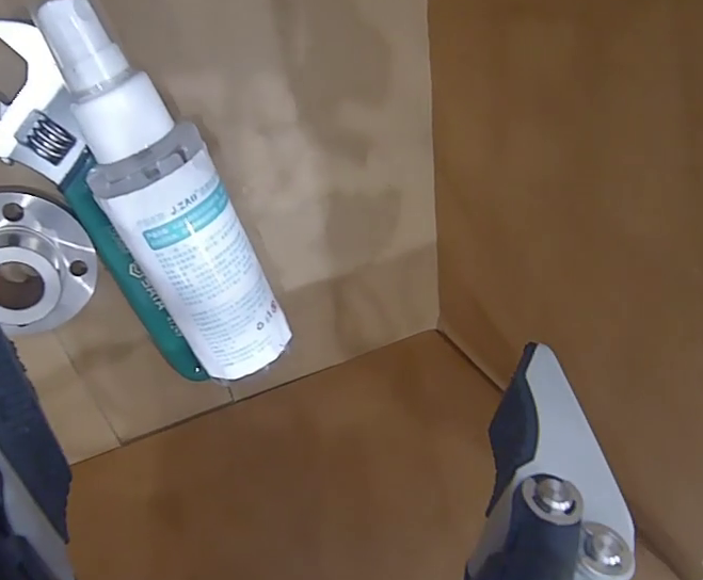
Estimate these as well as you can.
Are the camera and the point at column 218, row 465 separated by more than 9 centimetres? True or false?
True.

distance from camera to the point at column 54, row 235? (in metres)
Approx. 0.170 metres.

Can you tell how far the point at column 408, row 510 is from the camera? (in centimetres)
Approx. 19.9 centimetres.

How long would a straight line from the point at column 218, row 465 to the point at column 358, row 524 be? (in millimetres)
Approx. 68 millimetres.

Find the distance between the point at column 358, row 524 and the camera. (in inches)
Approx. 7.7 inches.

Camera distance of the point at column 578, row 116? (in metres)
Approx. 0.154 metres.

